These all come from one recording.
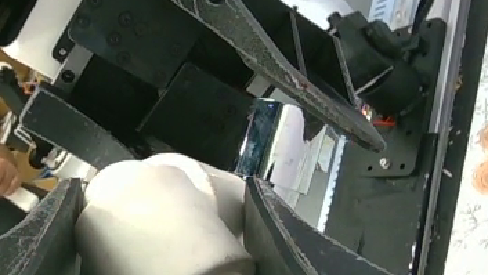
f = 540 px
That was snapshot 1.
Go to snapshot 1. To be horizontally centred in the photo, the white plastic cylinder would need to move right.
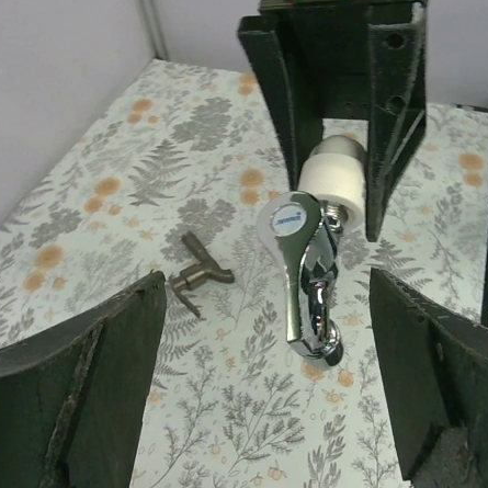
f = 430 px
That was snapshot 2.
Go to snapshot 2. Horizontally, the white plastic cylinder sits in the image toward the right.
